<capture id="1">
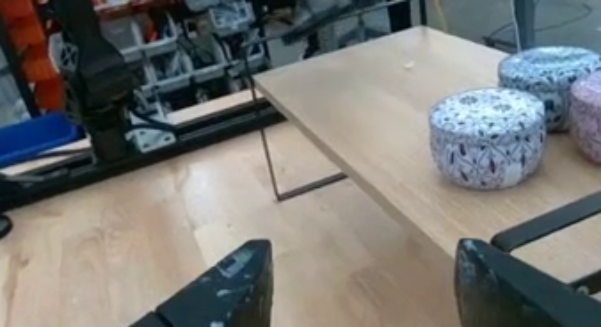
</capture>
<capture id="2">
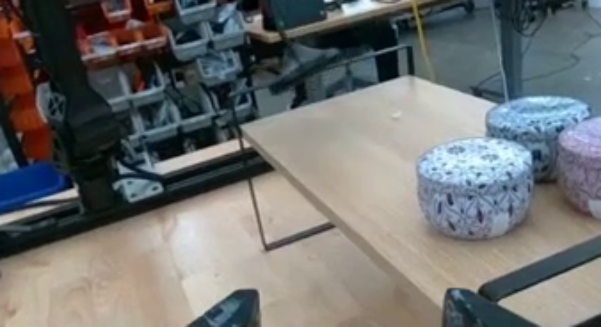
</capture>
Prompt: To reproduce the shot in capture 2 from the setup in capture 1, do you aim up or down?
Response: up

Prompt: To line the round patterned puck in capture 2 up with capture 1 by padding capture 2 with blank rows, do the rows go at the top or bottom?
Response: bottom

